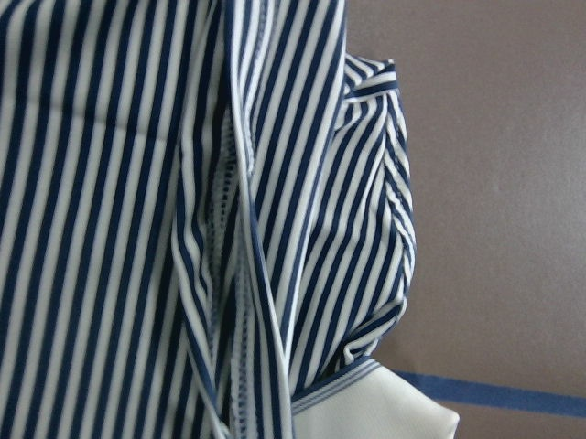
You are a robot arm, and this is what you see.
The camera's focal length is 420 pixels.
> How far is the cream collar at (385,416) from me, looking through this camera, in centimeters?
15.0
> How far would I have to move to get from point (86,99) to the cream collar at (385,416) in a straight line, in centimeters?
14.5
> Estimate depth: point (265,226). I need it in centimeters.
14.0
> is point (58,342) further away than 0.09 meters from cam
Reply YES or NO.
YES.
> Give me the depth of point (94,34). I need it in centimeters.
12.9
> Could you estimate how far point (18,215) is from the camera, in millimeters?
123
